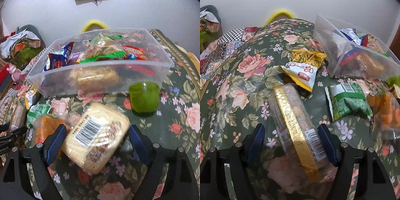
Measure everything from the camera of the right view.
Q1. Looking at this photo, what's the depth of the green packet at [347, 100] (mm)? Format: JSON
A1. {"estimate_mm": 118}

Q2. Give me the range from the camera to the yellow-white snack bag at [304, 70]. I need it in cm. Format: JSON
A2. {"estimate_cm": 14.6}

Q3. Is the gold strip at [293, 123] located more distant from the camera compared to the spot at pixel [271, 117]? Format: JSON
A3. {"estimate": false}

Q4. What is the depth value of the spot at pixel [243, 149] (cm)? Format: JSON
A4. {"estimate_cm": 6.4}

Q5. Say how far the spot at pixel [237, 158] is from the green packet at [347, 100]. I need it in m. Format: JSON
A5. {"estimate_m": 0.134}

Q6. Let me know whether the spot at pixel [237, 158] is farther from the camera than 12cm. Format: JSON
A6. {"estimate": false}

